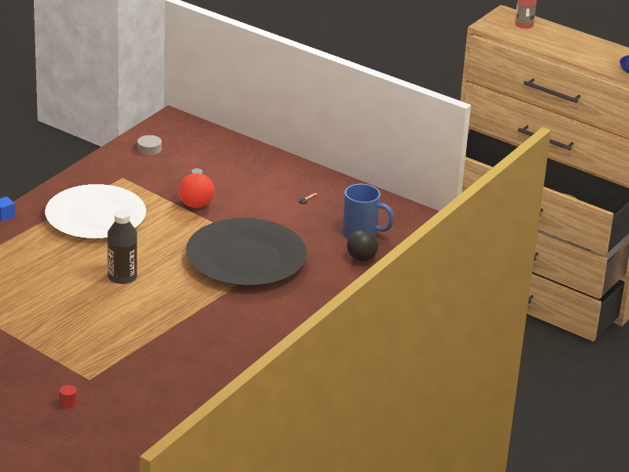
I need to know: is the block seen at <6, 208> over 6 meters from the camera? (Y/N)
N.

Tell me if the plate seen at <92, 209> is beyond 5.7 meters from the camera. (Y/N)
N.

Where along the depth axis is the bottle seen at <122, 249>, counting from the camera? Report lengths in metres. Answer in a sentence.
Judging by eye, the bottle seen at <122, 249> is 3.82 meters from the camera.

Do you think point <75, 46> or the mug seen at <363, 210> is closer to the camera? Answer in a sentence.
Of point <75, 46> and the mug seen at <363, 210>, nearest the camera position is the mug seen at <363, 210>.

Which is farther from the spot the photo was taken from, point <391, 263> or point <189, 182>? Answer in a sentence.
Of point <391, 263> and point <189, 182>, the camera is farther from point <189, 182>.

Along the viewing direction, how far away is point <223, 268>? Report lengths in metres. Answer in a sentence.
In this image, the depth of point <223, 268> is roughly 3.92 meters.

How far is point <367, 196> from me, looking through this camera? Report lengths in metres. Tell me briefly.
In camera coordinates, point <367, 196> has a depth of 4.06 meters.

What's the depth of point <90, 263> in this frame? Report lengths in metres. Tell me briefly.
Measured from the camera, point <90, 263> is 3.92 meters away.

